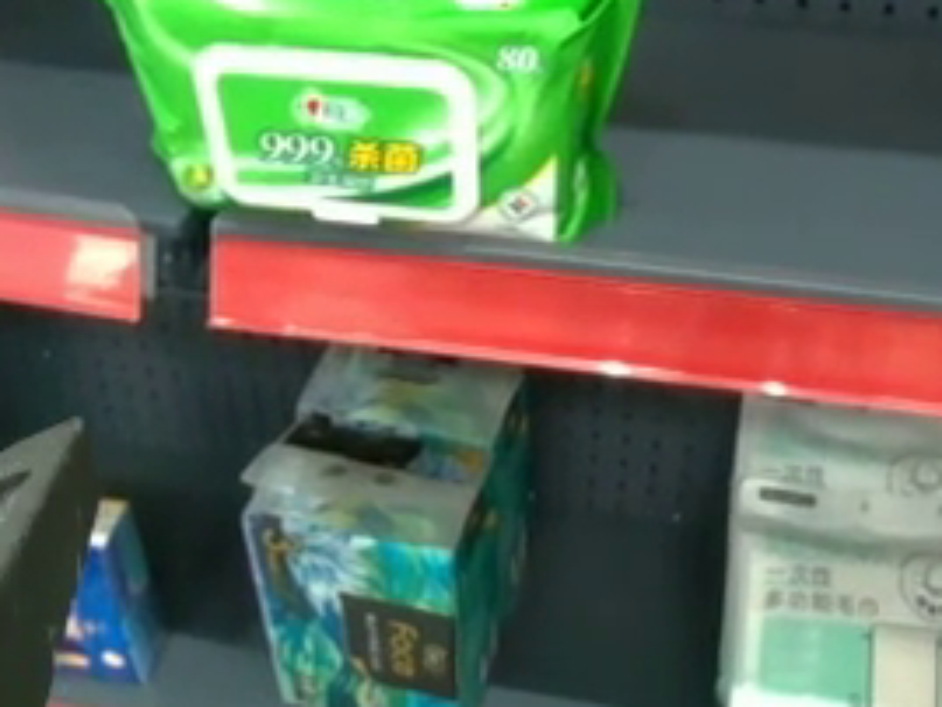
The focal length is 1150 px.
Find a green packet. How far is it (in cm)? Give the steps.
Pixel: (379, 85)
Endpoints: (137, 77), (613, 97)
Size in pixels = sqrt((613 - 137)^2 + (97 - 77)^2) = 476 px
Actual size ≈ 18.9 cm
Depth = focal length * actual size / size in pixels = 1150 * 18.9 / 476 = 45.7 cm
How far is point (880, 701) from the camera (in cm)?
70.9
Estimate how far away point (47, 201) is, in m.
0.490
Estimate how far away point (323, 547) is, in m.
0.654
